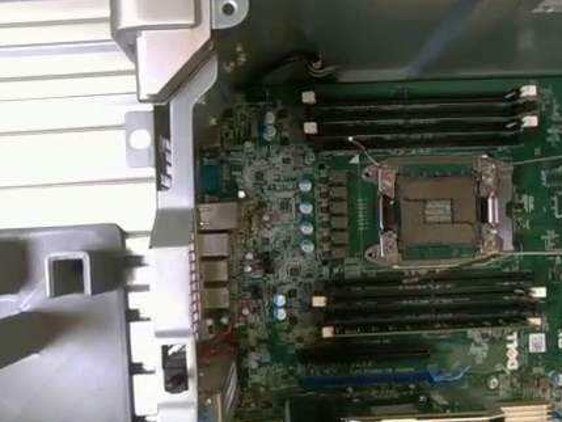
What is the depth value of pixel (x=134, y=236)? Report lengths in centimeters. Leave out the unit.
37.3
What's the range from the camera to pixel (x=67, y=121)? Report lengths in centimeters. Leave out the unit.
37.6
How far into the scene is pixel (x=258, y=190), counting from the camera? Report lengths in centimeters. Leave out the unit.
36.5
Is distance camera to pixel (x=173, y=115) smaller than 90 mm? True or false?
false
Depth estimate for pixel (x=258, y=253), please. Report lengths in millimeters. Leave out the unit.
359
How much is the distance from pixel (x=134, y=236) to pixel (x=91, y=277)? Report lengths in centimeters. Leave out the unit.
5.2
